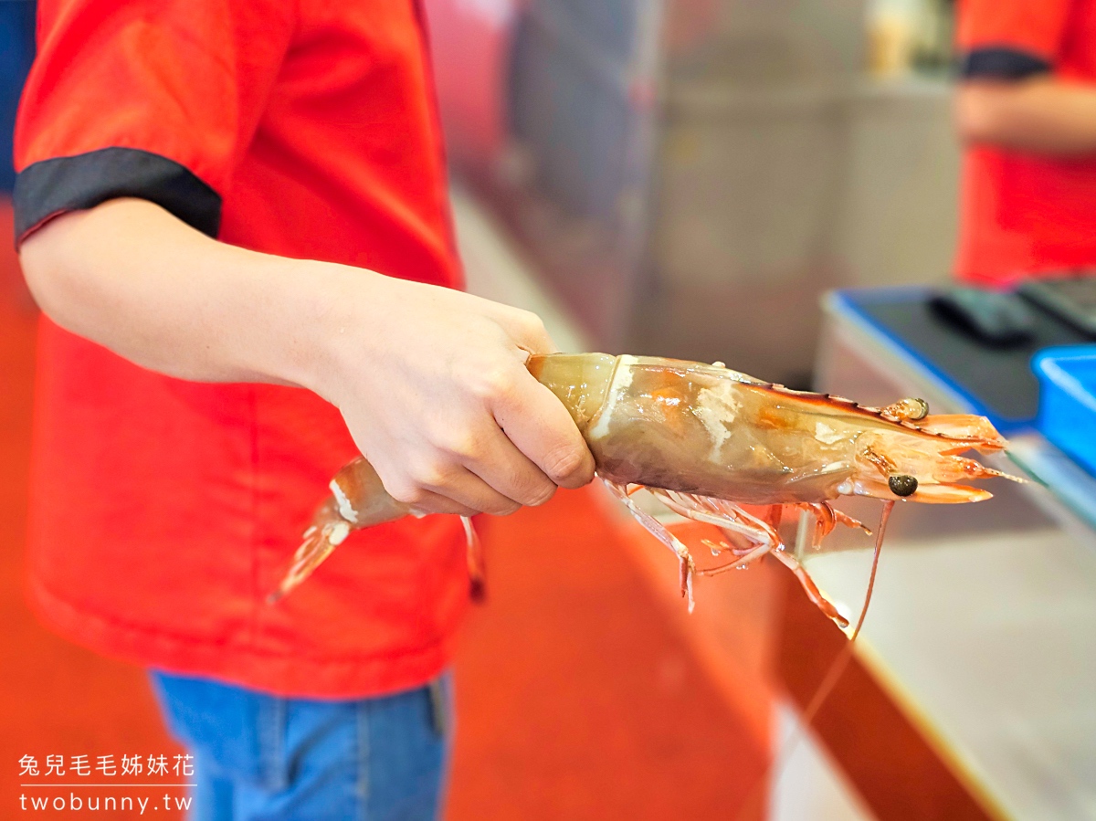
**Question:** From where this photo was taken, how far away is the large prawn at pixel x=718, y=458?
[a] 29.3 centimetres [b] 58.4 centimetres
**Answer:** b

